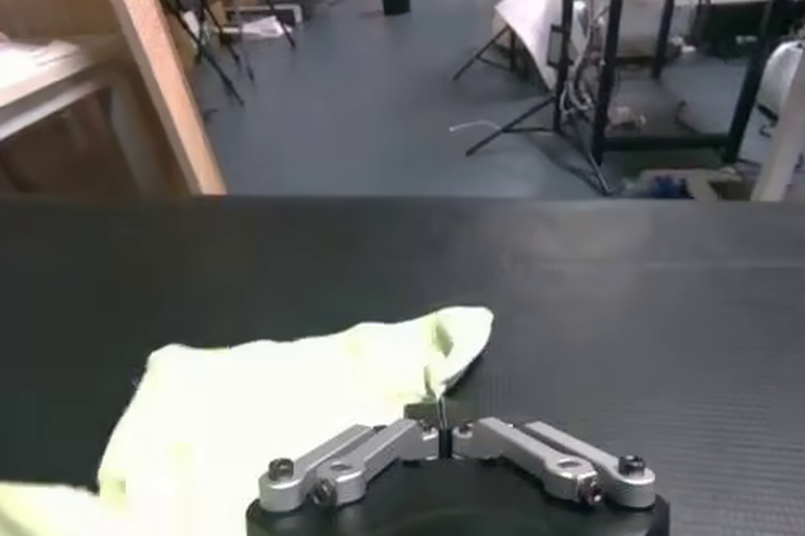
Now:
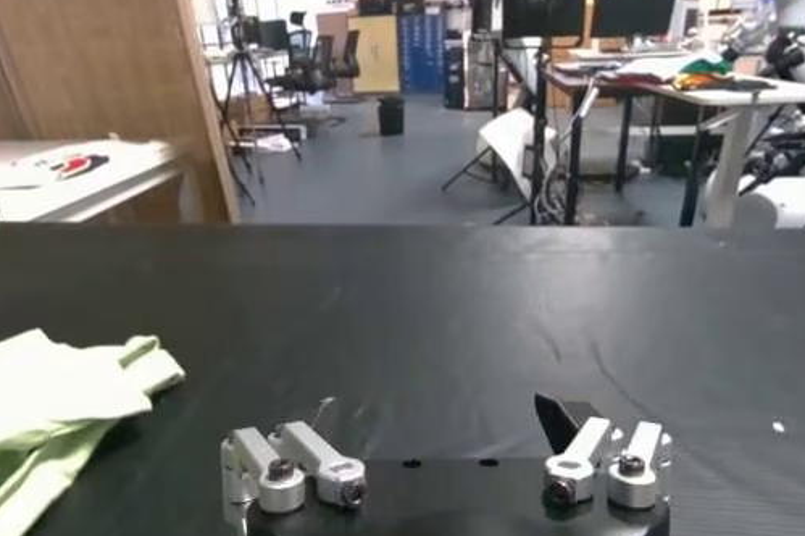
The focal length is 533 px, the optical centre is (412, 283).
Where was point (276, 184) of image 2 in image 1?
[267, 80]
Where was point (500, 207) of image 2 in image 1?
[520, 100]
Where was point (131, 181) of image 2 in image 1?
[25, 103]
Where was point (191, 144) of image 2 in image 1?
[114, 45]
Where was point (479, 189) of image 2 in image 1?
[496, 79]
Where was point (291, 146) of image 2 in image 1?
[283, 30]
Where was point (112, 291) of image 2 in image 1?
out of view
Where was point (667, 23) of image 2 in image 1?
out of view
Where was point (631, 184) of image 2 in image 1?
[672, 68]
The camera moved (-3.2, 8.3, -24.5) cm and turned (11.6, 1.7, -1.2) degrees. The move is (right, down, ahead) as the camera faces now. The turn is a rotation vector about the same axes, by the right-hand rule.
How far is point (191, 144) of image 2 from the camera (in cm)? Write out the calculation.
Match in image 1: (114, 45)
Lens distortion: small
Without the rotation = (114, 45) rotated by (-11.6, -1.7, 1.2) degrees = (117, 157)
Shift in x = 117 - 191 = -74 px
Pixels from centre = 117 - 412 = -295 px
Depth = (focal length · move right - pixels from centre · move ahead) / shift = (533 · (-3.2) - (-295) · (-24.5)) / (-74) = (-1705.6 - 7227.5) / (-74) = -8933.1 / (-74) = 120.7 cm
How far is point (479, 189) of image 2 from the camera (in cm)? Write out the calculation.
Match in image 1: (496, 79)
Lens distortion: small
Without the rotation = (496, 79) rotated by (-11.6, -1.7, 1.2) degrees = (479, 197)
Shift in y = 197 - 189 = 8 px, too small to triangulate
Depth ≈ 347.0 cm
